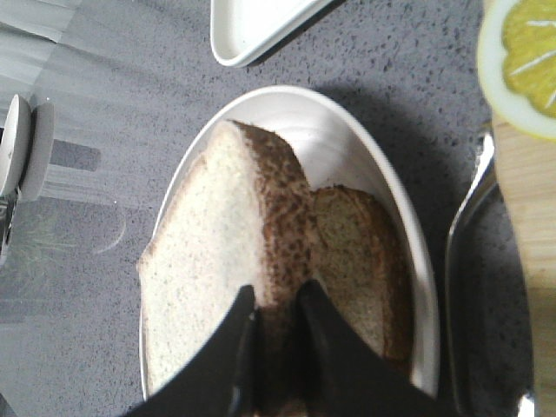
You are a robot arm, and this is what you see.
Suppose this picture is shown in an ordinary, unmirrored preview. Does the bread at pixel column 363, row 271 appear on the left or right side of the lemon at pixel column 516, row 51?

left

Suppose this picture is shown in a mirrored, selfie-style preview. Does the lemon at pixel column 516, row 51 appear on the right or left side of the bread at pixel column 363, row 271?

left

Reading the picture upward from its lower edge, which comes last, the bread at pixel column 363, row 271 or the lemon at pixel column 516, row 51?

the lemon

